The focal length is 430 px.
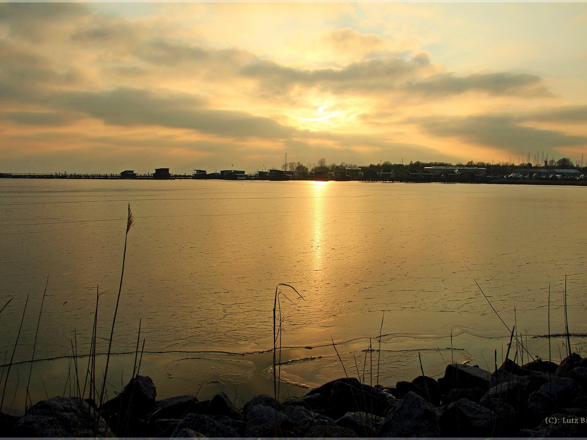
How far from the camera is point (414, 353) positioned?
508cm

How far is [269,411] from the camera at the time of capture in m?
3.24

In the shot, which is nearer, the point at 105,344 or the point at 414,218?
the point at 105,344

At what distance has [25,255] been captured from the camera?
947 cm

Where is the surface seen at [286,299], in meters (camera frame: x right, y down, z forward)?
(-0.12, 1.30, 6.94)

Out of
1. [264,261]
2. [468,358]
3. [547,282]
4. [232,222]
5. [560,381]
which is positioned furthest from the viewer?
[232,222]

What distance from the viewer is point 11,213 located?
17.8 m

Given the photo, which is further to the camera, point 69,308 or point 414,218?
point 414,218

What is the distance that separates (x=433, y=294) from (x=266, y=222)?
9919 mm

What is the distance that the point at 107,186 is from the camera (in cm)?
5799

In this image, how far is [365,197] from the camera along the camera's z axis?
117 feet

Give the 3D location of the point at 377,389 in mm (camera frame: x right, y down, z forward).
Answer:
(670, 1358, 3407)

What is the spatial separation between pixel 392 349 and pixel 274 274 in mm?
3502

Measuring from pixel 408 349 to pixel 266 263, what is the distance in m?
4.48

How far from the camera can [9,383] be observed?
4.15 m

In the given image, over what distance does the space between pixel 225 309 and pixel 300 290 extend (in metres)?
1.47

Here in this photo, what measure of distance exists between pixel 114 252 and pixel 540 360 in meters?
8.84

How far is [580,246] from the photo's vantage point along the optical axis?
11313 mm

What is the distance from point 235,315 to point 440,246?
6983mm

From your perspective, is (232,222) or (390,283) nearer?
(390,283)

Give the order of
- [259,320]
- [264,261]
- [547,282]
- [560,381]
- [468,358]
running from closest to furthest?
1. [560,381]
2. [468,358]
3. [259,320]
4. [547,282]
5. [264,261]

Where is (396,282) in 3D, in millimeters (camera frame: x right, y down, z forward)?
(1903, 1145, 7846)

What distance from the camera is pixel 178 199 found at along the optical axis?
2946 centimetres
